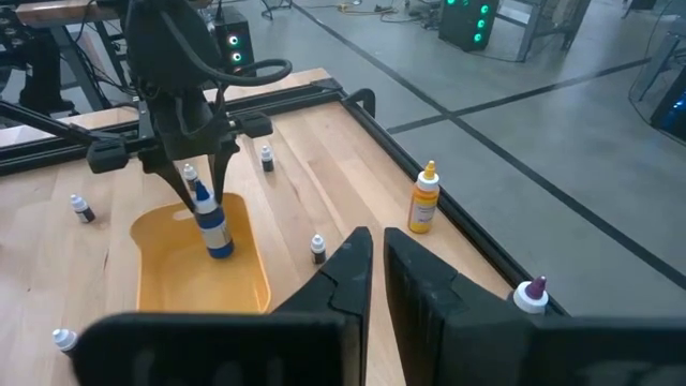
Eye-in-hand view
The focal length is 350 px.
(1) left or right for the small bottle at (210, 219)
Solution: Left
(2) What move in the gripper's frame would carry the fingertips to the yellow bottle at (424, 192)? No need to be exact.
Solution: Right: 10 cm, down: 11 cm, forward: 34 cm
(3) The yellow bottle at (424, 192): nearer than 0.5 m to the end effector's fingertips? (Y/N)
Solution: Y
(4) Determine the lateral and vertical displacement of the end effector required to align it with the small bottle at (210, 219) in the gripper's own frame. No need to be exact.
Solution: Left: 17 cm, down: 12 cm
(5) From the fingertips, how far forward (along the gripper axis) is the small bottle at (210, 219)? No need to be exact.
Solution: 29 cm
